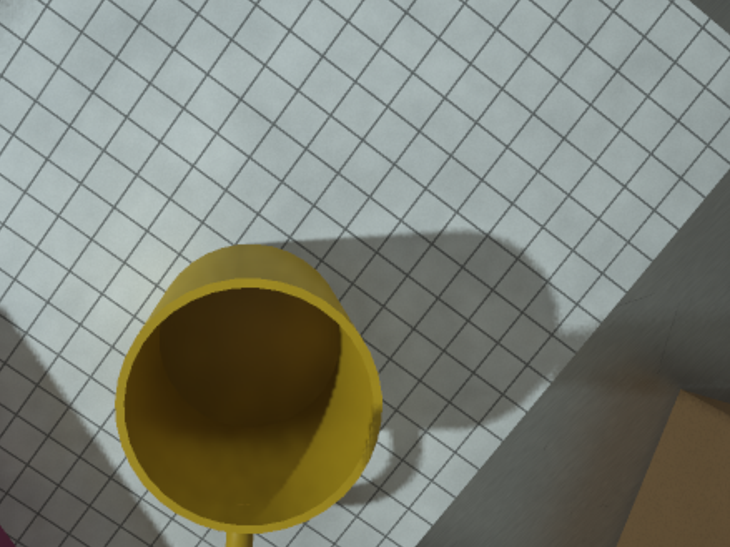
Input: Is the mug at 248,396 at less than 600 mm from the camera?
Output: Yes.
Input: the depth at the point at 489,291?
Output: About 338 mm.
Input: In this picture, how far from the camera is the point at 348,298?
Output: About 328 mm.
Input: how far away is the point at 527,236 from the camera in this shot
Output: About 337 mm.
Input: What distance separates the point at 330,130 from the camera?
Output: About 315 mm.
Input: Please report the distance between the lens and the point at 496,80.
Output: About 324 mm.
Input: What is the depth value of the point at 142,265?
Output: About 311 mm.
